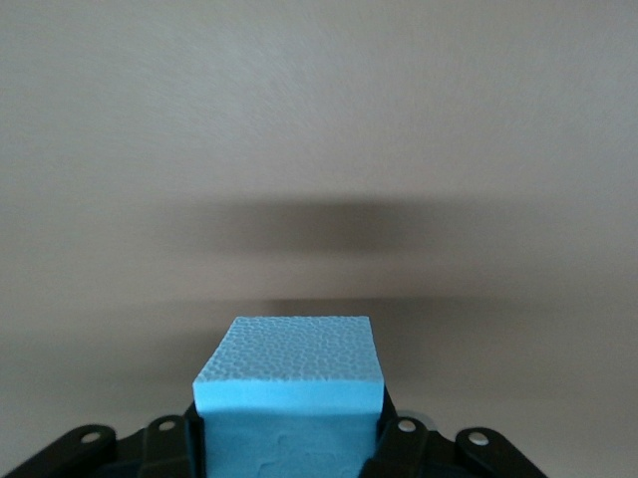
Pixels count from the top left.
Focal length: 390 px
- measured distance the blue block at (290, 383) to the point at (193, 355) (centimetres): 12.3
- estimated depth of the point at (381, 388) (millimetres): 115
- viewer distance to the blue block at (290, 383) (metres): 0.114
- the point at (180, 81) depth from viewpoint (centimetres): 18.3
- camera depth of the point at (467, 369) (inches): 9.2
